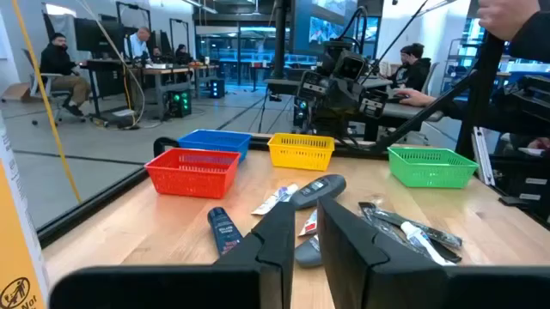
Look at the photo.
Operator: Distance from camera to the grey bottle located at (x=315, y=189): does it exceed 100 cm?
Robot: No.
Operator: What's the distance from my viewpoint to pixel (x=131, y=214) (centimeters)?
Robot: 45.2 cm.
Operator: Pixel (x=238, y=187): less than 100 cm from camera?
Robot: Yes.
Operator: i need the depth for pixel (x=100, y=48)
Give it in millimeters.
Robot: 3256 mm.
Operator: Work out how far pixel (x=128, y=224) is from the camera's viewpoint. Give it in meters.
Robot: 0.422 m.
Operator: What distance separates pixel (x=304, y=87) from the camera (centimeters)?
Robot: 56.1 cm.
